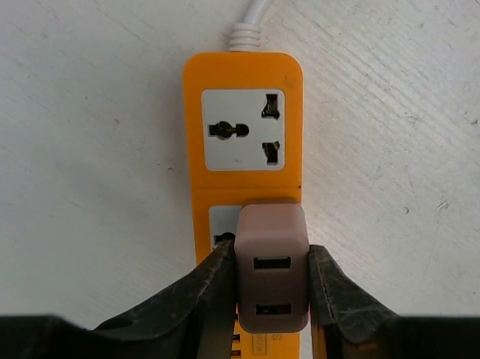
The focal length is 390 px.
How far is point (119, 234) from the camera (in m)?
0.208
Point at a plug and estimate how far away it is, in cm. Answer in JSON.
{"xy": [272, 241], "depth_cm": 13.1}
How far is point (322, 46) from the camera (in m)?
0.182
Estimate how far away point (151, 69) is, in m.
0.182
